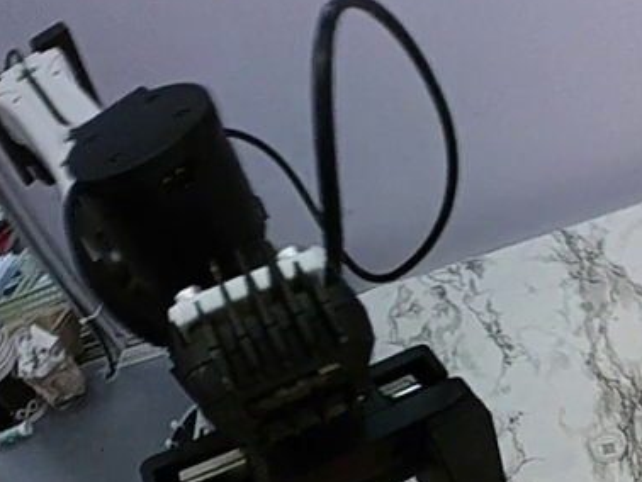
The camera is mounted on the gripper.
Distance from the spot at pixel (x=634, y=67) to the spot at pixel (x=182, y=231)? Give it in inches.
25.3 inches.
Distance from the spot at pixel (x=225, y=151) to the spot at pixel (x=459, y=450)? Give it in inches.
4.7 inches.
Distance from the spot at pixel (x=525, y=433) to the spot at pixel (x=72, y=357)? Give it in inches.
26.7 inches.
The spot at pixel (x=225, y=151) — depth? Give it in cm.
19.4 centimeters.
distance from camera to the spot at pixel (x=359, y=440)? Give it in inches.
6.3 inches.
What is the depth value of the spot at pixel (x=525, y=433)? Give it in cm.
47.7 centimeters.
